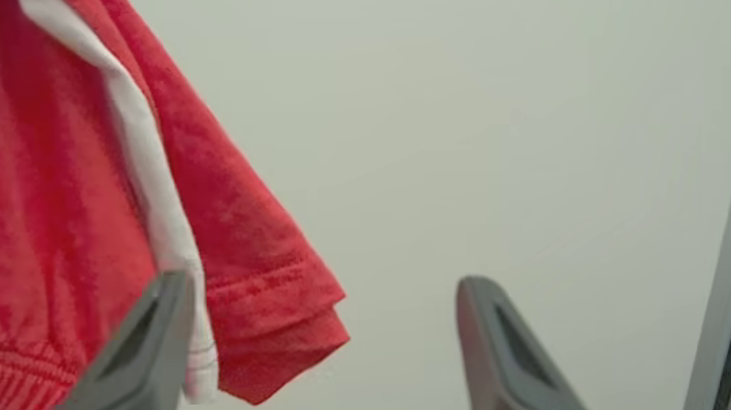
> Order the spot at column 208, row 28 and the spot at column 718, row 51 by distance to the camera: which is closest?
the spot at column 718, row 51
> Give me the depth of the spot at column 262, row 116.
74.3 cm
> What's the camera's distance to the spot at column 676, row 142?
66.1 cm
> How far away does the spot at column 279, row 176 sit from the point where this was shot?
75.0 cm
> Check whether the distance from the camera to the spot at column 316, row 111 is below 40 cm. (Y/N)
N
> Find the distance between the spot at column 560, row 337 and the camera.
71.9 cm
